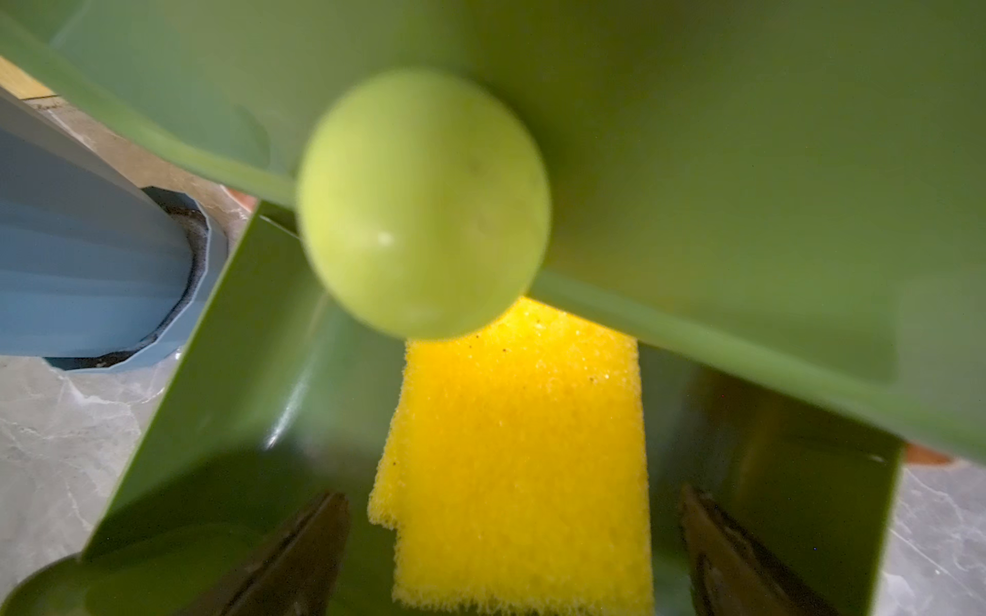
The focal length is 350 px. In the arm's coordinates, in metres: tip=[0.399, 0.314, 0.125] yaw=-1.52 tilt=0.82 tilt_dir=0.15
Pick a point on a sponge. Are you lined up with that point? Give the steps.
Sponge: at (512, 463)
Going straight down, the gripper lands at: (506, 507)
Error right in the image: about 0.003 m
Error up in the image: about 0.011 m
Image right, in the arm's axes = (cos(yaw), sin(yaw)) = (cos(-1.52), sin(-1.52)) = (0.051, -0.999)
Image up, in the arm's axes = (-sin(yaw), cos(yaw)) = (0.999, 0.051)
Move = error right * image right + error up * image up = 0.003 * (0.051, -0.999) + 0.011 * (0.999, 0.051) = (0.011, -0.002) m
Target = tip + move = (0.399, 0.314) + (0.011, -0.002) = (0.410, 0.312) m
Length of the move = sqrt(0.011^2 + (-0.002)^2) = 0.011 m
Lined up (within 0.02 m)? 0.011 < 0.02, so yes
